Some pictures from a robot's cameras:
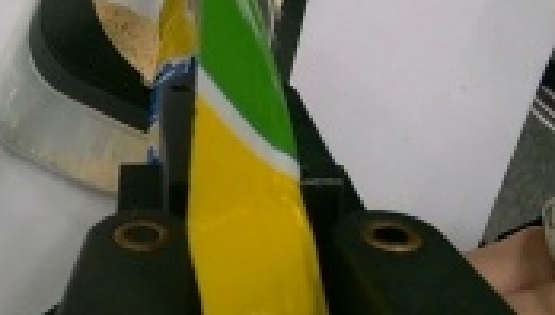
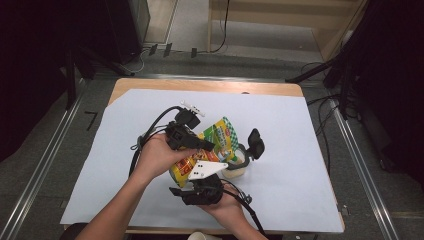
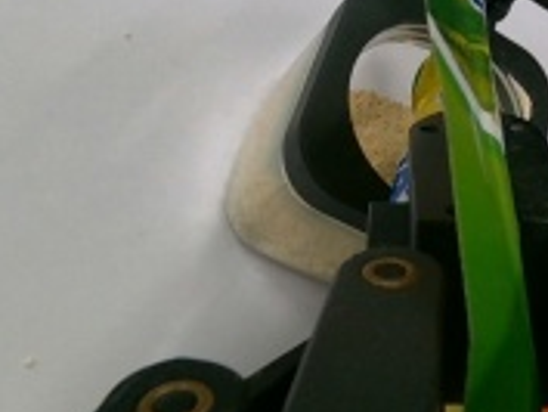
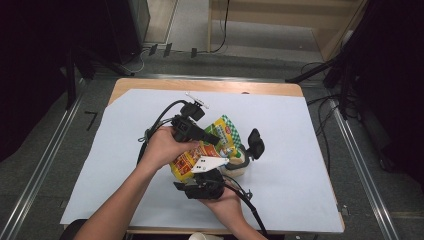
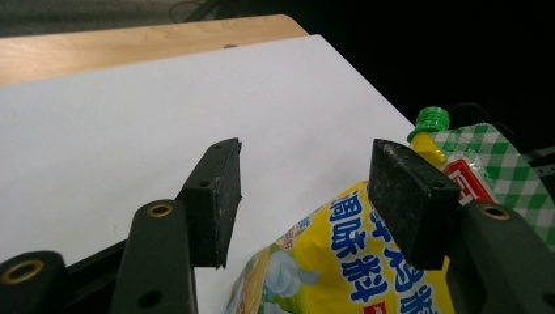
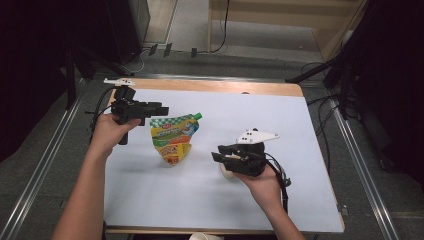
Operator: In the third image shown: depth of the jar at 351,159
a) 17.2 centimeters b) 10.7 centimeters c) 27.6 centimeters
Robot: a
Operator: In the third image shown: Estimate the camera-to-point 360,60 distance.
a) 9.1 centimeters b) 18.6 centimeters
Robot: b
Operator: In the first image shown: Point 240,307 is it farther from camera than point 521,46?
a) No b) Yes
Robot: a
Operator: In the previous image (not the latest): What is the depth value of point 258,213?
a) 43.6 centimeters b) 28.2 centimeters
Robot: b
